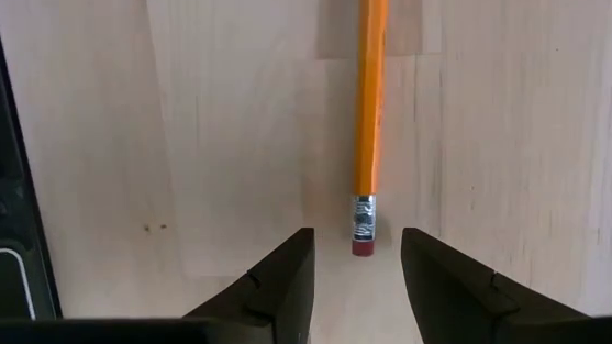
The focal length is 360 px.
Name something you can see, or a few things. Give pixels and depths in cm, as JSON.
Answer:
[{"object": "orange pencil", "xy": [368, 91], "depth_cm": 10.0}]

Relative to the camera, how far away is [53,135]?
0.394 feet

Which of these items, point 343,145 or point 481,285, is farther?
point 343,145

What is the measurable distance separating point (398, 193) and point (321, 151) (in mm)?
27

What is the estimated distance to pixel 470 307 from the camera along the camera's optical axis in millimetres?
62

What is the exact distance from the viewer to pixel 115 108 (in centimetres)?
11.5

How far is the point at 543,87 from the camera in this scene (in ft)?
0.31

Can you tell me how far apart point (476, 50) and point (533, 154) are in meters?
0.03

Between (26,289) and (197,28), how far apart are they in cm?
10.0

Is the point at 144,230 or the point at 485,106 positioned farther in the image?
the point at 144,230

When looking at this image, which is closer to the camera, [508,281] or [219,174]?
[508,281]

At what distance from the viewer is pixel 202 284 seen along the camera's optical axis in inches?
4.82

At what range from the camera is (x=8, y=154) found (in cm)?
12.2

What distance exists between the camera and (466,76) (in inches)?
3.87

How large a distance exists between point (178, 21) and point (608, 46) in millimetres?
121

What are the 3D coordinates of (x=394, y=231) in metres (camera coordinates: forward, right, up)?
(0.109, 0.028, -0.019)

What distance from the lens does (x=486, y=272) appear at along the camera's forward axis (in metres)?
0.07

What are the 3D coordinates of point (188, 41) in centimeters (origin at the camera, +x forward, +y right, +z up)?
(10.8, -3.4, 3.9)
